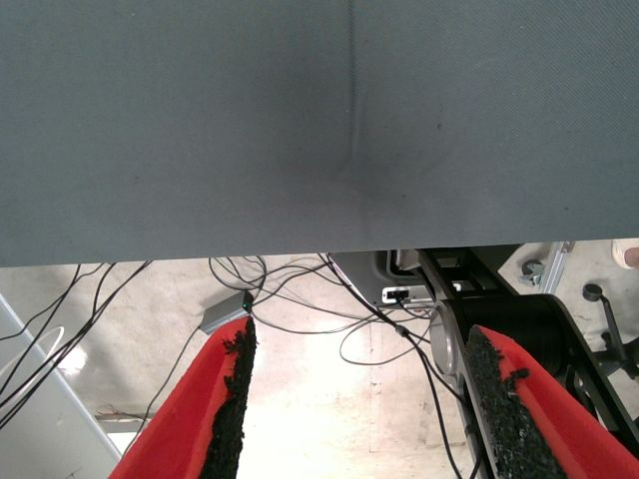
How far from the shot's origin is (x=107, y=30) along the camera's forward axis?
0.589 feet

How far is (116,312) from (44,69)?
1548 mm

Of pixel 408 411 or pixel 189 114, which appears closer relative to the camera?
pixel 189 114

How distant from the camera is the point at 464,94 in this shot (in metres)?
0.203

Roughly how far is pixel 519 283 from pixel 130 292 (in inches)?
57.52

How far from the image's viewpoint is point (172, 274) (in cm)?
141.5

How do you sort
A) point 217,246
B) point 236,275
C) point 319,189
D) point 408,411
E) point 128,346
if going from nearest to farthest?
point 319,189 → point 217,246 → point 236,275 → point 128,346 → point 408,411

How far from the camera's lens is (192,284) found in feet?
4.753

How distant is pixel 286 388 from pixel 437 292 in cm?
137.6

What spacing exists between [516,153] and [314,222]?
0.413ft

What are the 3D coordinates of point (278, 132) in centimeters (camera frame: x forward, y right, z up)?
(21.1, -2.6, 6.1)

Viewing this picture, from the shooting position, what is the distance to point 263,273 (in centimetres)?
142.3

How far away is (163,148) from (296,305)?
134.6 centimetres

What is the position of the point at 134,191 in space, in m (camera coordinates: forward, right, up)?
(0.229, -0.114, 0.031)

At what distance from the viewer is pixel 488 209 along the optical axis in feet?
0.802

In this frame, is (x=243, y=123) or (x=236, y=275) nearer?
(x=243, y=123)

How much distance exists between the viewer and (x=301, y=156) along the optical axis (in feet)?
0.720

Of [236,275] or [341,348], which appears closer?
[236,275]

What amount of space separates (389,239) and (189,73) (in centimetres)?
15.1

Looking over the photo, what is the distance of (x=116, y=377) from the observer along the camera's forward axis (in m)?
1.773

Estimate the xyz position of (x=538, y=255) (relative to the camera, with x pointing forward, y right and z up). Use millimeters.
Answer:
(1357, 747, -44)

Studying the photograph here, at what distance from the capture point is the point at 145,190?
0.228m

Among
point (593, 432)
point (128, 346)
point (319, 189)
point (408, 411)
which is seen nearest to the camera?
point (593, 432)
